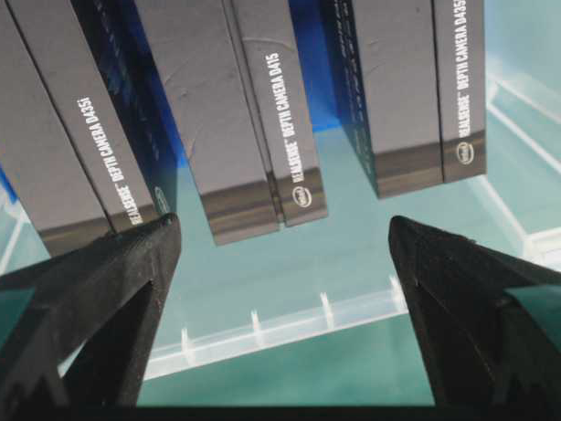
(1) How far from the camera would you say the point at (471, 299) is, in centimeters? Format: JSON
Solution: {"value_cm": 10.0}
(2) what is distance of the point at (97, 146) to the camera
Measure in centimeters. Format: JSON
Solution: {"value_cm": 23.7}
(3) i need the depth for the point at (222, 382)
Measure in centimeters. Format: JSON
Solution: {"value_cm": 48.6}
